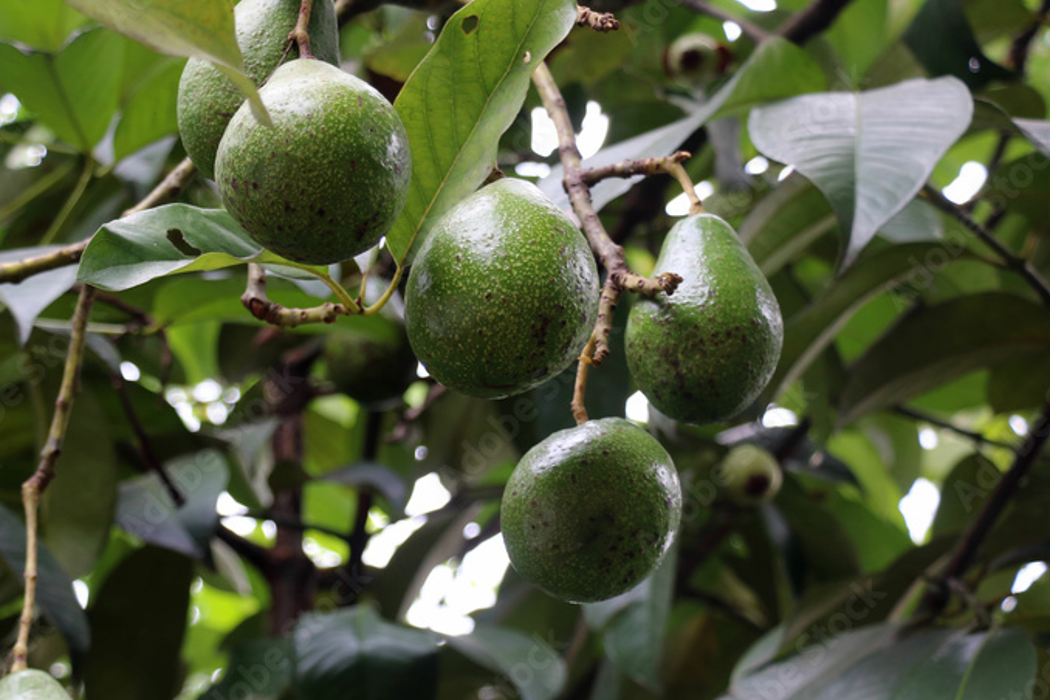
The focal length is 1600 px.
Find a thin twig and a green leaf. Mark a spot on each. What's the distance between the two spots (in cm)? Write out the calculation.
Thin twig: at (48, 471), depth ≈ 85.9 cm
Green leaf: at (474, 95), depth ≈ 75.2 cm
Offset in the image plane ≈ 28.3 cm
Depth offset = 85.9 - 75.2 = 10.7 cm
Distance = √(offset in the image plane² + depth offset²) = √(28.3² + 10.7²) = 30.3 cm
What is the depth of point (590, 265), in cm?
74.8
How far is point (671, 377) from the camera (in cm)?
75.3
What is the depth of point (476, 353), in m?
0.719
